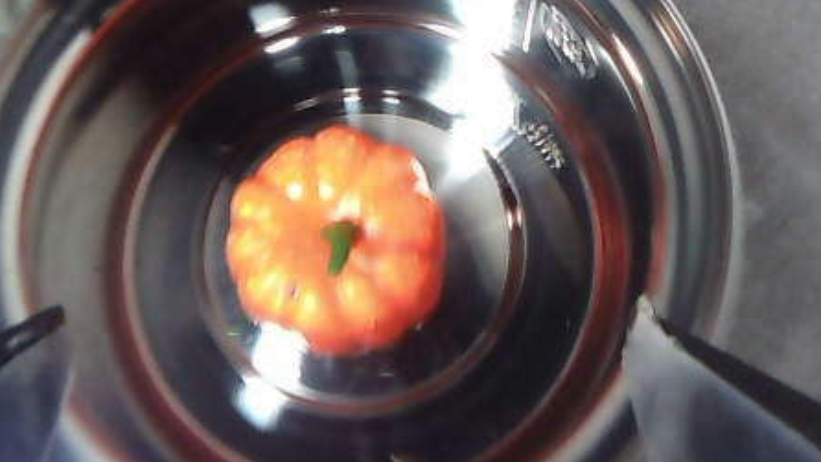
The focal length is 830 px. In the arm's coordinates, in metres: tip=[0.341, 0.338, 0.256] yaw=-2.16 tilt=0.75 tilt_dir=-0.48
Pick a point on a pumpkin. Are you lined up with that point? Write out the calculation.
Pumpkin: at (335, 240)
Where the gripper would land, going straight down: (390, 421)
Error right in the image ~ -0.015 m
Error up in the image ~ 0.051 m
Image right, in the arm's axes = (cos(yaw), sin(yaw)) = (cos(-2.16), sin(-2.16)) = (-0.556, -0.831)
Image up, in the arm's axes = (-sin(yaw), cos(yaw)) = (0.831, -0.556)
Move = error right * image right + error up * image up = -0.015 * (-0.556, -0.831) + 0.051 * (0.831, -0.556) = (0.051, -0.016) m
New position = tip + move = (0.341, 0.338) + (0.051, -0.016) = (0.392, 0.322) m
Length of the move = sqrt(0.051**2 + (-0.016)**2) = 0.053 m
Lined up (within 0.02 m)? 0.053 >= 0.02, so no
